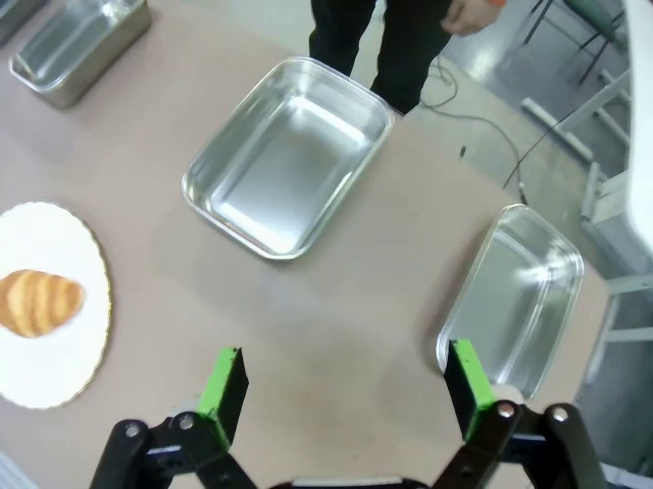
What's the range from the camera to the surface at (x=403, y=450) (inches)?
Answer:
approximately 12.9 inches
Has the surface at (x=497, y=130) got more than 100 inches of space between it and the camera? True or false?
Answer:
false
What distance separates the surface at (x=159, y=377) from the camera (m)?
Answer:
approximately 0.312 metres
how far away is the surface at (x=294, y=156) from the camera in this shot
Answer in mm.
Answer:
approximately 370 millimetres
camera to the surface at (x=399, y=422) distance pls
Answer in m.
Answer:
approximately 0.332 metres
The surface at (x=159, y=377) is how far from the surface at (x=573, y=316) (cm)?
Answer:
approximately 47.5 centimetres
